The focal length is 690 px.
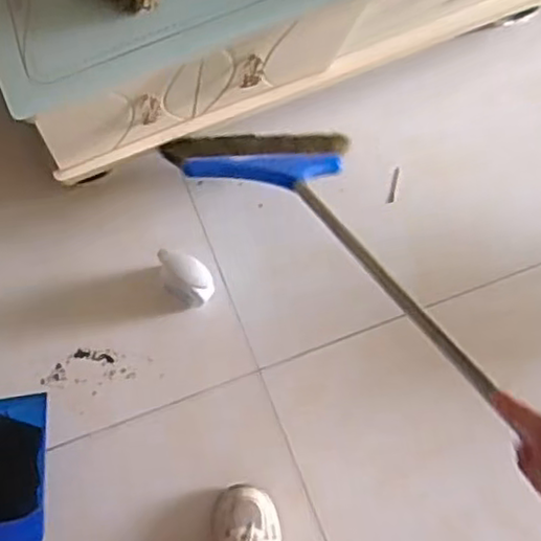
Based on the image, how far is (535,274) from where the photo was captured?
1.41 m

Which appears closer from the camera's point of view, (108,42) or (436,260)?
(108,42)

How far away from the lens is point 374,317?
126.6 cm

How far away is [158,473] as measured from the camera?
3.869 feet

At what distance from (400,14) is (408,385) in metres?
0.61

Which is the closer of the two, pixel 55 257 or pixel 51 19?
pixel 51 19

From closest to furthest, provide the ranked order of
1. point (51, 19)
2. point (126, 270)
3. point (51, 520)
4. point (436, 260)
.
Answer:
point (51, 19) → point (51, 520) → point (126, 270) → point (436, 260)

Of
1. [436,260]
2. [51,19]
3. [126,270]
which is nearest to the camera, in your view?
[51,19]

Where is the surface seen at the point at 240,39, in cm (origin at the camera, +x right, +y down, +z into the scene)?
(-5.0, -31.5, 98.2)

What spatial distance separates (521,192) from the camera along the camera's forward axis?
1401 millimetres

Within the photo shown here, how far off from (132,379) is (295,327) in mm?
324

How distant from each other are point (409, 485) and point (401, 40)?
757 mm

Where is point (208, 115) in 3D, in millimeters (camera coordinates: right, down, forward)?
(-110, -256, 1172)

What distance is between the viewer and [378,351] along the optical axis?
1.26m

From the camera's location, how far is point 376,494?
126.5 cm

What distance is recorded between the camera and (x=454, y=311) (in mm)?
1357

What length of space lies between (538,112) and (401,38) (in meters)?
0.33

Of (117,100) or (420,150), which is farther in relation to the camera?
(420,150)

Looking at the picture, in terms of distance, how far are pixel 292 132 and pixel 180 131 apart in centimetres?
20.3

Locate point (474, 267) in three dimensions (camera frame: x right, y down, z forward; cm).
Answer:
(35.4, 0.0, 137.0)

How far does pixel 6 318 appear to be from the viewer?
1.19 m

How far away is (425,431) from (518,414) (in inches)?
25.86

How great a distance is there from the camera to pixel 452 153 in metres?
1.36
